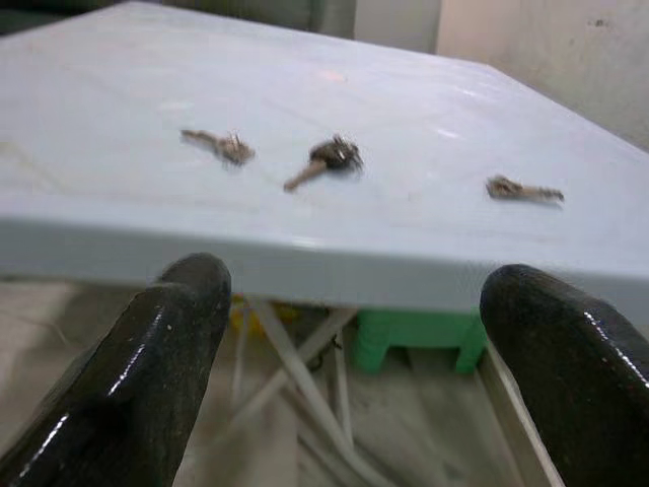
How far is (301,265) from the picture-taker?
9.27 inches

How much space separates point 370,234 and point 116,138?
204mm

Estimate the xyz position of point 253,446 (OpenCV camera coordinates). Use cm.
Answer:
(-15.9, 43.0, 85.9)

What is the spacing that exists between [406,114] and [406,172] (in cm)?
17.3

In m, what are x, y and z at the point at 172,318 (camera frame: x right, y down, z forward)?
(-0.026, 0.012, 0.068)

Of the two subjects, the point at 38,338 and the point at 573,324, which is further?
the point at 38,338

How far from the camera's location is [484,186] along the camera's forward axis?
0.332m

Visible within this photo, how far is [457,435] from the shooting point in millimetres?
929

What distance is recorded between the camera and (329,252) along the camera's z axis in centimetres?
23.3

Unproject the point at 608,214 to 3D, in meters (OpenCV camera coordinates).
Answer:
(0.223, -0.024, 0.320)

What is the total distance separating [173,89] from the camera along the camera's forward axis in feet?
1.356

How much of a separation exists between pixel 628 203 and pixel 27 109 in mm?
499

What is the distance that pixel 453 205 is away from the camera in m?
0.297

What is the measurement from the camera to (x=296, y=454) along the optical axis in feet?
2.818

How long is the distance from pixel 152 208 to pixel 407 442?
85.5 centimetres

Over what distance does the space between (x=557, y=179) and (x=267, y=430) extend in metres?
0.777

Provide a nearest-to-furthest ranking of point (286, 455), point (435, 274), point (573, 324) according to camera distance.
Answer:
point (573, 324) → point (435, 274) → point (286, 455)

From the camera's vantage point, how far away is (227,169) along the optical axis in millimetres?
288

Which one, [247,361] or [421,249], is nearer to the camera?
[421,249]

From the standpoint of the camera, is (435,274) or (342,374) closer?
(435,274)

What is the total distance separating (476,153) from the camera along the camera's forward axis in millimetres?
395

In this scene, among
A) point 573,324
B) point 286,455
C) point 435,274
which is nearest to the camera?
point 573,324

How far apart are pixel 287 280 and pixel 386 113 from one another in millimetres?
296
